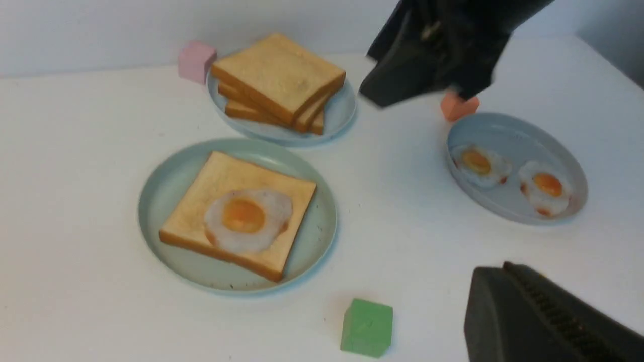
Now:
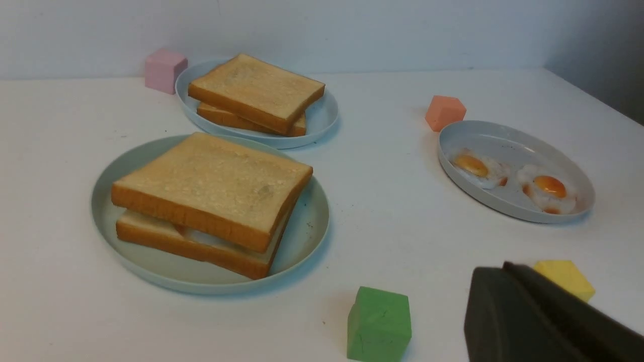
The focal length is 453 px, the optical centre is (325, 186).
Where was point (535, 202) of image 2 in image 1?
[529, 201]
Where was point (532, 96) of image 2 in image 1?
[556, 73]
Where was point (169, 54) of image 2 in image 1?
[200, 46]
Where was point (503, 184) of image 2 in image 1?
[503, 182]
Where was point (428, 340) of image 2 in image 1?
[409, 336]
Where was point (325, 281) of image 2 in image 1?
[329, 280]
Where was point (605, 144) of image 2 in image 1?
[618, 132]
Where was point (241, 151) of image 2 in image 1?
[262, 162]
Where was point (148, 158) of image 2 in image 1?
[183, 162]
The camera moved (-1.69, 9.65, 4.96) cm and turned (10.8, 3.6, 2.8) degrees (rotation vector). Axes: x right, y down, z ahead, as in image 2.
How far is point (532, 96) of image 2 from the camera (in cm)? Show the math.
Match in image 1: (556, 73)
Lens distortion: small
With the camera's turn undone = (556, 73) rotated by (-10.8, -3.6, -2.8) degrees = (512, 153)
Parallax in y = 153 - 96 = 57 px
Pixels from centre = 153 - 186 = -33 px
Depth = (focal length · move down - pixels from centre · move ahead) / parallax = (453 · 9.65 - (-33) · 4.96) / 57 = (4371.45 - (-163.68)) / 57 = 4535.13 / 57 = 79.6 cm
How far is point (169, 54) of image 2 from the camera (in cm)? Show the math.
Match in image 1: (200, 46)
Lens distortion: small
With the camera's turn undone = (200, 46) rotated by (-10.8, -3.6, -2.8) degrees = (170, 140)
Parallax in y = 140 - 54 = 86 px
Pixels from centre = 140 - 186 = -46 px
Depth = (focal length · move down - pixels from centre · move ahead) / parallax = (453 · 9.65 - (-46) · 4.96) / 86 = (4371.45 - (-228.16)) / 86 = 4599.61 / 86 = 53.5 cm
